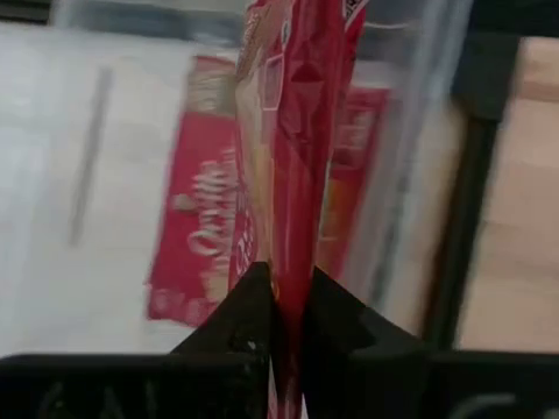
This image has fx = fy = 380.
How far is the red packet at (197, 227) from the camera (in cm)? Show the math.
Actual size ≈ 14.9 cm
Endpoints: (181, 323), (226, 60)
Apparent size = √((226 - 181)² + (323 - 60)²) = 267 px
Depth = focal length · actual size / apparent size = 380 · 14.9 / 267 = 21.2 cm
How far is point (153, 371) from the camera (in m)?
0.04
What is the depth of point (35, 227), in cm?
36.7
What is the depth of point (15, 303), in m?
0.37
